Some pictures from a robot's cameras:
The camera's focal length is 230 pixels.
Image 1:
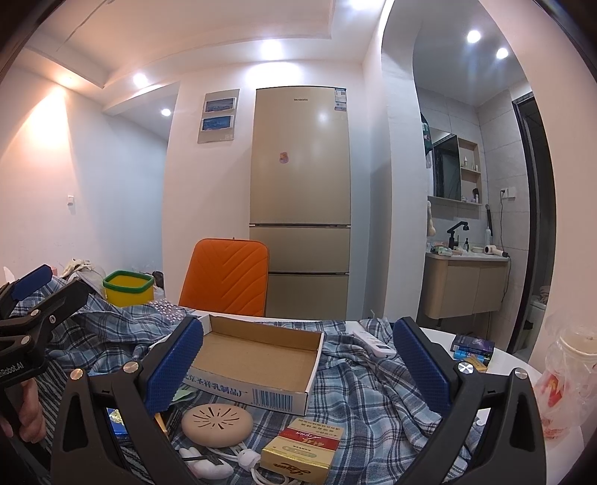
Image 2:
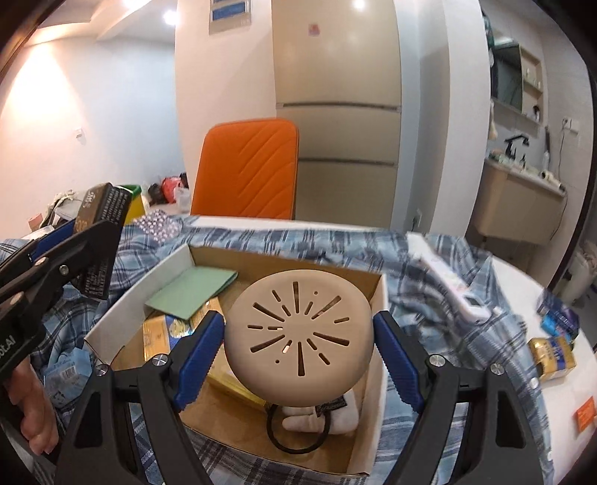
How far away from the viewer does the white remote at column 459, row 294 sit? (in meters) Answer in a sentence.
That's 0.191 m.

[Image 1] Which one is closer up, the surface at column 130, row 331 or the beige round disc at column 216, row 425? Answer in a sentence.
The beige round disc at column 216, row 425 is closer to the camera.

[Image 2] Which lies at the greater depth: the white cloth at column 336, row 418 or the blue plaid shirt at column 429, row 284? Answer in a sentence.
The blue plaid shirt is more distant.

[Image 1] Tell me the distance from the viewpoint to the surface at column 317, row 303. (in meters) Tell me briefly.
1.183 m from the camera.

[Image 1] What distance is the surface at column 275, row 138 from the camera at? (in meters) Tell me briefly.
Looks like 1.099 m.

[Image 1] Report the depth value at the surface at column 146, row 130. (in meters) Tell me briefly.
About 2.465 m from the camera.

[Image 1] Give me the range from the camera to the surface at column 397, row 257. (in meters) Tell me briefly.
Estimated at 1.217 m.

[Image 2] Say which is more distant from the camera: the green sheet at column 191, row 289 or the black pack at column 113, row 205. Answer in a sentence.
The farther one is the green sheet.

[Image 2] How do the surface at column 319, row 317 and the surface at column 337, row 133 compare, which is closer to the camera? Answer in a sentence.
The surface at column 319, row 317 sits closer.

